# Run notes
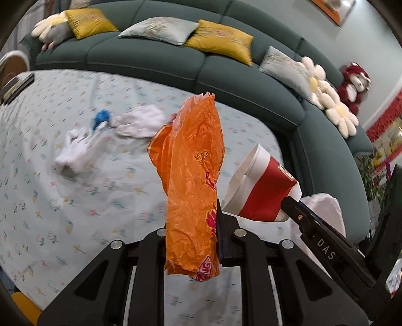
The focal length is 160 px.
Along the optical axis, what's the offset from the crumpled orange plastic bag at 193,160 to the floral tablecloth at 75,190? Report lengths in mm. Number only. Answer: 84
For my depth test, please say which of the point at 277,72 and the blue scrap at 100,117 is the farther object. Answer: point at 277,72
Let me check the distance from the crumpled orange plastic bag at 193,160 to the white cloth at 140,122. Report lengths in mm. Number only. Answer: 212
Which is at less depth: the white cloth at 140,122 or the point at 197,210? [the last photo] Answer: point at 197,210
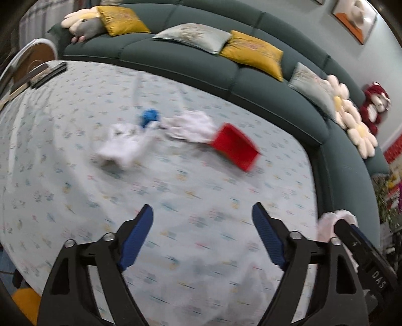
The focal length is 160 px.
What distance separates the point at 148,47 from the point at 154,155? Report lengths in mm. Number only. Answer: 813
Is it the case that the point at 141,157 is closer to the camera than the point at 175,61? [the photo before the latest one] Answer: yes
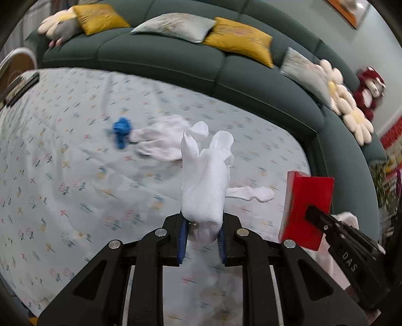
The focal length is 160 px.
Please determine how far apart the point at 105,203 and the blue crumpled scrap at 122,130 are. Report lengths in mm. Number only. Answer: 115
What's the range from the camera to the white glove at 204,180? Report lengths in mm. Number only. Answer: 102
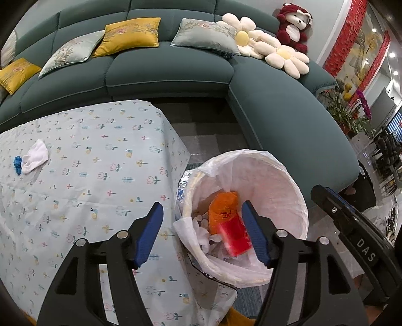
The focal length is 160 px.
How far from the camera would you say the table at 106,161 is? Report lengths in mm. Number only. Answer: 260
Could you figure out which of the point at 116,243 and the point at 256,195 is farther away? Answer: point at 256,195
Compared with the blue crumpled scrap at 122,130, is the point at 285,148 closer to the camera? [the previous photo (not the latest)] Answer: no
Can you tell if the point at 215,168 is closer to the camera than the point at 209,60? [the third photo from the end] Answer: yes
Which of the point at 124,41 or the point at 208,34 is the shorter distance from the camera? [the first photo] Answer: point at 124,41
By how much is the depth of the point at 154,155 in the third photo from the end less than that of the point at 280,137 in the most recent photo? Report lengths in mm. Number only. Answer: 254
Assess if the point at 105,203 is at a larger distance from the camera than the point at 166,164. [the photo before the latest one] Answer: no
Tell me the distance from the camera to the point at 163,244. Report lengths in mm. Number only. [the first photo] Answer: 71
